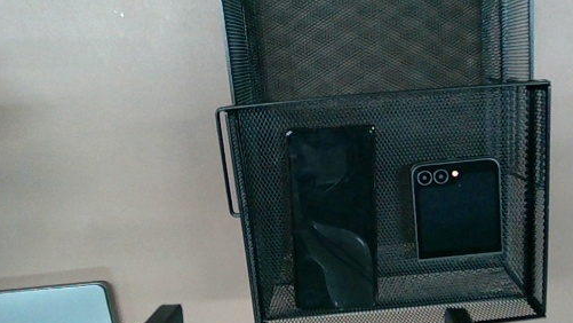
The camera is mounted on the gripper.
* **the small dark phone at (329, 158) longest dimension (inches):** 6.1
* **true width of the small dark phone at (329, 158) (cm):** 6.8
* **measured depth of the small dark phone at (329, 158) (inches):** 13.8
